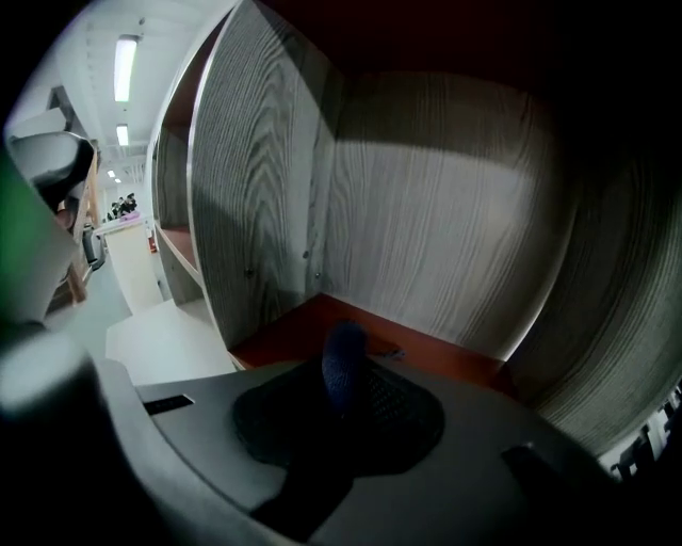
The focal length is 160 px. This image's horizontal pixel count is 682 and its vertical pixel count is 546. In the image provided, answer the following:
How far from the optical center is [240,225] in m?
0.093

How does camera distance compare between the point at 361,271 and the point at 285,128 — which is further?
the point at 361,271

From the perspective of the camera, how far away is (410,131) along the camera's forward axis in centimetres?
11.0

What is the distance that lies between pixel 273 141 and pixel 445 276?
7.25 inches

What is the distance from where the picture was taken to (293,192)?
12.4cm

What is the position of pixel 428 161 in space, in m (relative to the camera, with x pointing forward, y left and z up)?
(0.114, -0.076, 0.097)

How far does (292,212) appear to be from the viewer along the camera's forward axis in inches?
5.16

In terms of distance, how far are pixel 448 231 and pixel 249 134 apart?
16.9cm

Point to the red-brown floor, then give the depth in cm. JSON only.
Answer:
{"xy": [437, 355], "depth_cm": 13.5}

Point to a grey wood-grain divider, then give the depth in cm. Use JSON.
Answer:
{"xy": [255, 181], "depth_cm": 9.1}

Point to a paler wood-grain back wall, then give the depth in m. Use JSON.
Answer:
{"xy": [449, 213], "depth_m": 0.121}

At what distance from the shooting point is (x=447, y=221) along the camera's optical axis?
124 mm

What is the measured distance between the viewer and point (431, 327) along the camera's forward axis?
162 millimetres

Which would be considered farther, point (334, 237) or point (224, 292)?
point (334, 237)

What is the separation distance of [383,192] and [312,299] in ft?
0.472

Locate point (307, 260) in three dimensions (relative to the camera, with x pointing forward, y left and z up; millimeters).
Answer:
(171, 37, 13)

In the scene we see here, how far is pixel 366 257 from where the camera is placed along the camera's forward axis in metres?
0.174

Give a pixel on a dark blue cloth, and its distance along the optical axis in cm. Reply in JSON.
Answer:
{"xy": [343, 359], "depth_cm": 8.0}

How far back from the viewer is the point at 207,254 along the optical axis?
0.079 m

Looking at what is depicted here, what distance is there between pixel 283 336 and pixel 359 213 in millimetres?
140
